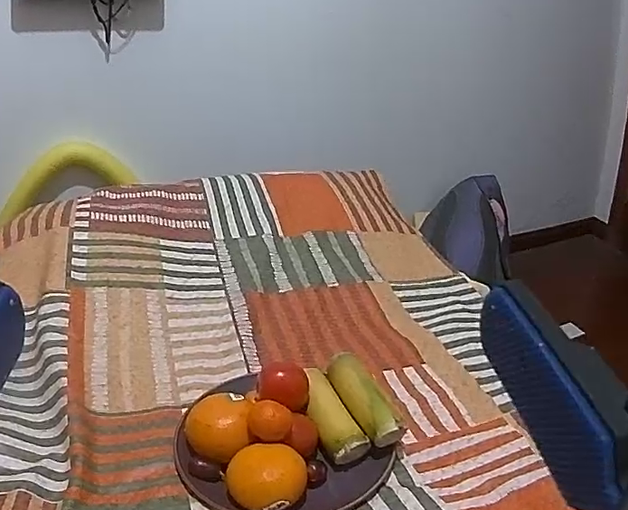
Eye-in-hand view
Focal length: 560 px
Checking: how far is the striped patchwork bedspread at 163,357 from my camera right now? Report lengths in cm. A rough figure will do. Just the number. 60
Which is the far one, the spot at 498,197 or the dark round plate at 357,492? spot at 498,197
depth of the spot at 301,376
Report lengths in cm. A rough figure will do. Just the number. 50
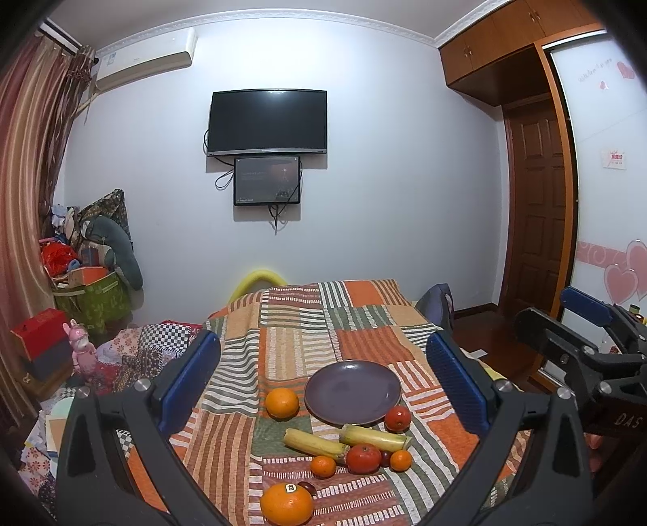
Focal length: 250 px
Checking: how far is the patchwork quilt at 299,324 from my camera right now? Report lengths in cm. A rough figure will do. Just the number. 71
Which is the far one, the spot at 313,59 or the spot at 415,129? spot at 415,129
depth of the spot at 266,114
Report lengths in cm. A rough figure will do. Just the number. 128
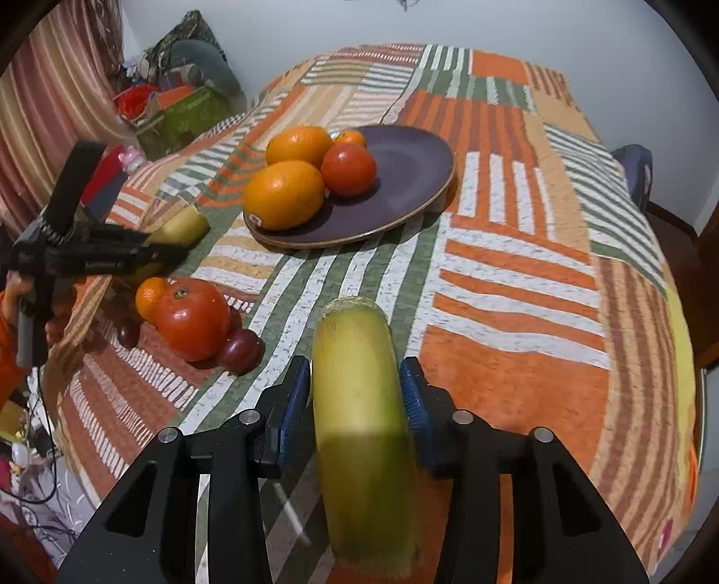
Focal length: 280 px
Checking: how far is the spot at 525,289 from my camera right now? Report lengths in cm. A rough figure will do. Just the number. 15
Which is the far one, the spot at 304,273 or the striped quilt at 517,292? spot at 304,273
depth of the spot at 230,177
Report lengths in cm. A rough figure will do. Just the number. 31
